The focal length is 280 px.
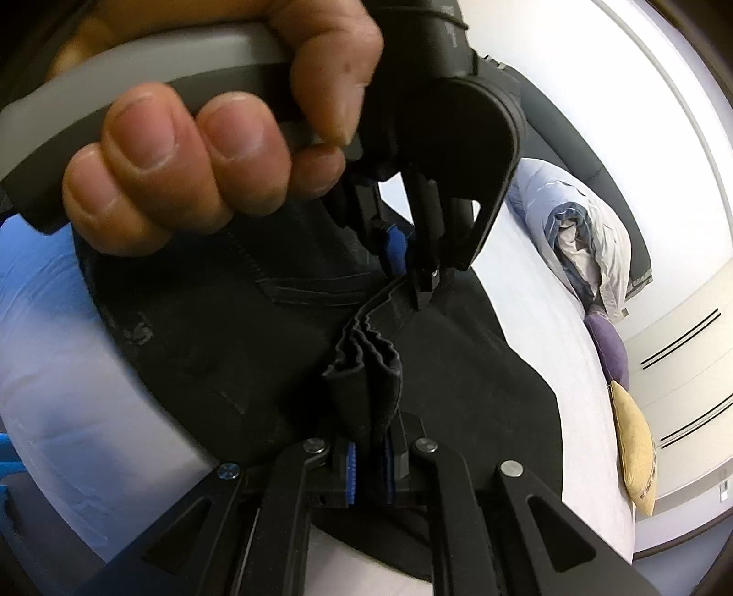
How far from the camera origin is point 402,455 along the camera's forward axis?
0.084 metres

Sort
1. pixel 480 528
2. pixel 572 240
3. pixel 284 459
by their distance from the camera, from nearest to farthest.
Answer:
pixel 480 528 → pixel 284 459 → pixel 572 240

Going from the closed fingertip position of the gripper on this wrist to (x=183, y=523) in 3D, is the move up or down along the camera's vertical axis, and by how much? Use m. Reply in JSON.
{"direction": "down", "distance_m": 0.020}

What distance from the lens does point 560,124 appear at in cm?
124.9

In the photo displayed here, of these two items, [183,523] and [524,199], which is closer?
[183,523]

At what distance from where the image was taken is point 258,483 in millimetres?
71

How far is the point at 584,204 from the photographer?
0.733 metres

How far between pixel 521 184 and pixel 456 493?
1203 millimetres

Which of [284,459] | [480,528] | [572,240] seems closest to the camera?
[480,528]

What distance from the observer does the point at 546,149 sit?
1.413 meters

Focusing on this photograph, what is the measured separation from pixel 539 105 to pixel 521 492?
7.316 feet

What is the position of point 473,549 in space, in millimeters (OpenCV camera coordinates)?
(24, 51, 43)

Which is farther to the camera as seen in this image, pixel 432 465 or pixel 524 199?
pixel 524 199

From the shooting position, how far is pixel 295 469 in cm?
7.4

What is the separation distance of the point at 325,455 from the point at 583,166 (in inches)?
90.82

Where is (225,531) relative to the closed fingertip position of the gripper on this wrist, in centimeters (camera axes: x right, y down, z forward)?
(-3.7, 1.8, -7.9)

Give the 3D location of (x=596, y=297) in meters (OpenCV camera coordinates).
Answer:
(1.062, -0.096, 0.975)

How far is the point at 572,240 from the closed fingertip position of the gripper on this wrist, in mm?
1092

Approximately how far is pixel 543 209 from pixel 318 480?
1041 mm

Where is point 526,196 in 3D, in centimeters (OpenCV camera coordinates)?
(61.9, -46.5, 88.2)

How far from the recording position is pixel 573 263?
2.924 ft

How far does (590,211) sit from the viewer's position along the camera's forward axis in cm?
75.5

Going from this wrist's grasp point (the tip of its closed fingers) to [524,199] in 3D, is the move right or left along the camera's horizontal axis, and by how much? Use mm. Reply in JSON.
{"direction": "right", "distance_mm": 611}

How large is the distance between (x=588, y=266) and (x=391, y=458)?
1.234 metres

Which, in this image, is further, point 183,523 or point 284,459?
point 284,459

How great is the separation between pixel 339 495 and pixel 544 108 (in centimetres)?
225.8

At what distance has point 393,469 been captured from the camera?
0.260 ft
